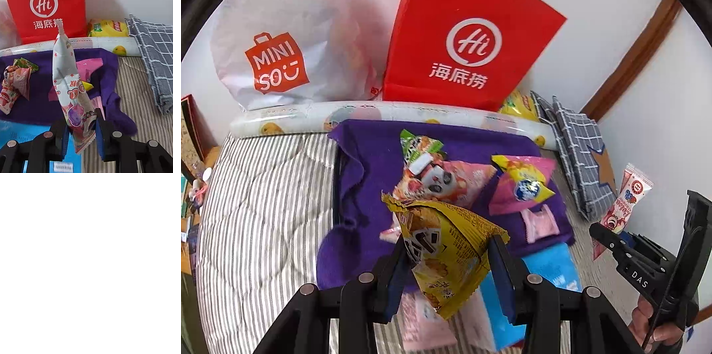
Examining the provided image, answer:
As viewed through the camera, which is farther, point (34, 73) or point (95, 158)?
point (34, 73)

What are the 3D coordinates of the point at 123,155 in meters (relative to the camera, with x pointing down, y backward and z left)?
(0.038, -0.057, -0.021)

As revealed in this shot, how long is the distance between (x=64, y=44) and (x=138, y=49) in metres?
0.296

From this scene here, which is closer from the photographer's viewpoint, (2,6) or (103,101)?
(103,101)

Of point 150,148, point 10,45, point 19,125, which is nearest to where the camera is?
point 150,148

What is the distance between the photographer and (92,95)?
0.814ft

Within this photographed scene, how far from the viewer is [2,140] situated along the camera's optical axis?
0.147 m

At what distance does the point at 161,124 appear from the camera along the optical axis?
0.217m

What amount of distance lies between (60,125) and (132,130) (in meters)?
0.171

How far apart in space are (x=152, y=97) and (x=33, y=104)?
0.278 meters

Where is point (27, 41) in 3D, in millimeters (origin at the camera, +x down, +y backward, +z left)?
(-151, -357, 199)

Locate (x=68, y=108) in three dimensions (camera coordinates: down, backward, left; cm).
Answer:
(1.7, -9.5, 1.5)

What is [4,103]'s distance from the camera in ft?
0.761

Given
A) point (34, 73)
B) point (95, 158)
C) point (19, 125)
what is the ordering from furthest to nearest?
1. point (34, 73)
2. point (95, 158)
3. point (19, 125)

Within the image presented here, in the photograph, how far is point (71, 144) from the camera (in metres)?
0.154

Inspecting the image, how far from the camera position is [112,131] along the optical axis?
80 millimetres

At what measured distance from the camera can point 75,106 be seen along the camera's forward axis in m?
0.096

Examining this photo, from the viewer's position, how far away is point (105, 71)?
10.57 inches

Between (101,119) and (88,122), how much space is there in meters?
0.012

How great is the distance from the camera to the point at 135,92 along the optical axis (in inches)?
10.68

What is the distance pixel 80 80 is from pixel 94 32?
0.990 feet

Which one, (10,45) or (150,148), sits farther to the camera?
(10,45)

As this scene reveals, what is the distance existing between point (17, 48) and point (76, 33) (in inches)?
7.34
